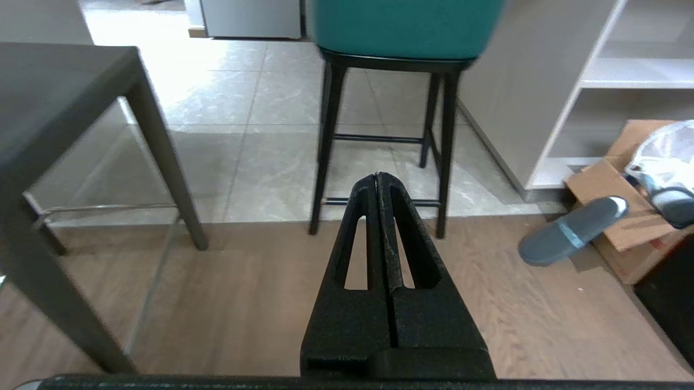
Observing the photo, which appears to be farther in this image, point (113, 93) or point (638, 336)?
point (638, 336)

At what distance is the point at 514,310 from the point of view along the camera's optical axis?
910mm

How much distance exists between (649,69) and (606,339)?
759mm

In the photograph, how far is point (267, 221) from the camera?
1.112 m

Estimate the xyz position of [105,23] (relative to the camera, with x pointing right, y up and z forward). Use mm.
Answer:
(-1715, 1225, 2447)

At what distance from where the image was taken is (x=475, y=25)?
2.185 ft

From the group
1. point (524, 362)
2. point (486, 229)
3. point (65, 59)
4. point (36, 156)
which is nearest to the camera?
point (36, 156)

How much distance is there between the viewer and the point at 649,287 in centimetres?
92.5

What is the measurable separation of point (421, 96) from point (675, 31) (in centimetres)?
99.0

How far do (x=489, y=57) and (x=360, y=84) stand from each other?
758 millimetres

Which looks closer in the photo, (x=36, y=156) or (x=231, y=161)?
(x=36, y=156)

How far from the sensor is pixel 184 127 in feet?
4.917

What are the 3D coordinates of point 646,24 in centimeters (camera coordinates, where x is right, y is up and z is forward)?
(98.6, 57.0, 114.8)

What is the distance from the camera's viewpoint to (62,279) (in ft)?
1.465

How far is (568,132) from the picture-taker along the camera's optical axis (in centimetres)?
137.3

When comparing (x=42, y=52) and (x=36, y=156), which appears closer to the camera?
(x=36, y=156)

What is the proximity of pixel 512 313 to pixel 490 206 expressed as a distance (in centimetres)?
42.0

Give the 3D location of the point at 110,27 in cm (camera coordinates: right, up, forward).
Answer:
(-164.5, 116.5, 239.4)

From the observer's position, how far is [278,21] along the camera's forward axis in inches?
91.46

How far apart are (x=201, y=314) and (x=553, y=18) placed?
4.045 ft

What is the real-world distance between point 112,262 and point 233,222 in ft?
1.109

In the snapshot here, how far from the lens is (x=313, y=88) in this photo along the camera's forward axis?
1.863m

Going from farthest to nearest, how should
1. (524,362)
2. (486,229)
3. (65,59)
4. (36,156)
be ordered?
(486,229) > (524,362) > (65,59) > (36,156)
